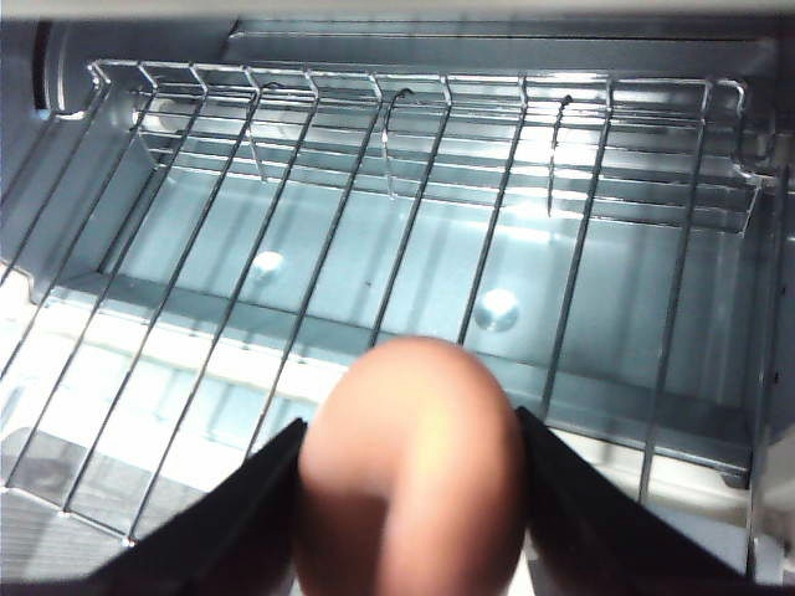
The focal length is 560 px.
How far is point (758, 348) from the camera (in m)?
0.190
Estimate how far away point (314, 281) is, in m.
0.224
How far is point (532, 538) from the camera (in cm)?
9.9
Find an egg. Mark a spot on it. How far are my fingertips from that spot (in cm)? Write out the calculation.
Where the fingertips would meet: at (411, 430), depth ≈ 12.3 cm
Egg: at (413, 456), depth ≈ 8.6 cm
Forward = object depth - fingertip depth = 8.6 - 12.3 = -3.7 cm
Right of the fingertips ≈ 0.0 cm
Down from the fingertips ≈ -0.5 cm
Straight-line distance = √(forward² + right² + down²) = √((-3.7)² + 0.0² + (-0.5)²) = 3.7 cm
